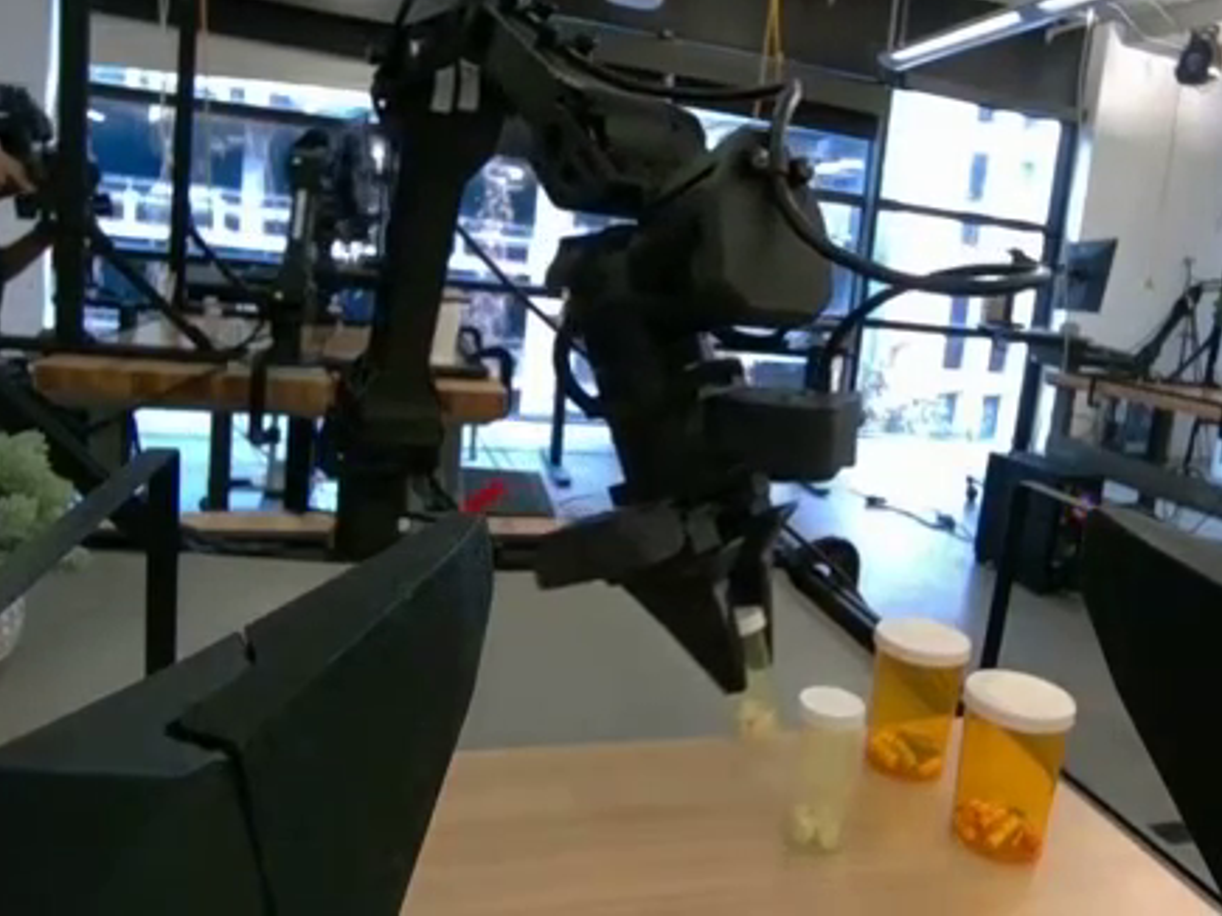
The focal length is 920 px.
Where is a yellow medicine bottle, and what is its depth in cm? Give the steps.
Location: (925, 647)
Opposite edges: (891, 773), (927, 623)
Span in pixels = √((927 − 891)² + (773 − 623)²) = 154 px
Physical span ≈ 7.6 cm
Depth = focal length × physical span ÷ span in pixels = 920 × 7.6 ÷ 154 = 45.4 cm
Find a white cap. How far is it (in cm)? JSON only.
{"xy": [1023, 703], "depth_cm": 39.0}
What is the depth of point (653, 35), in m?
4.28
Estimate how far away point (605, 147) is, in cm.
38.4
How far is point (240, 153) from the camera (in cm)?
362.3
